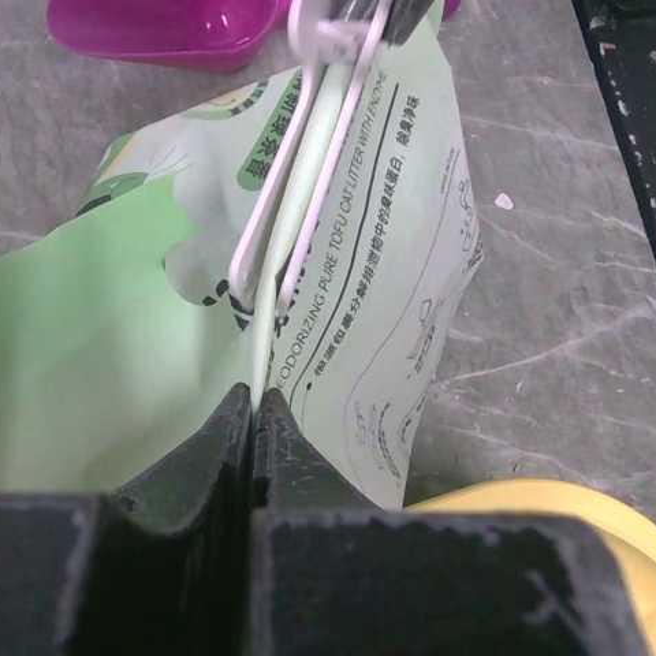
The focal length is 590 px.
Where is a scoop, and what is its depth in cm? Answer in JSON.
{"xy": [202, 34], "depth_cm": 33.1}
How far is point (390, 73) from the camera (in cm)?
19.1
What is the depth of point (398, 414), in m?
0.22
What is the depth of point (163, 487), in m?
0.09
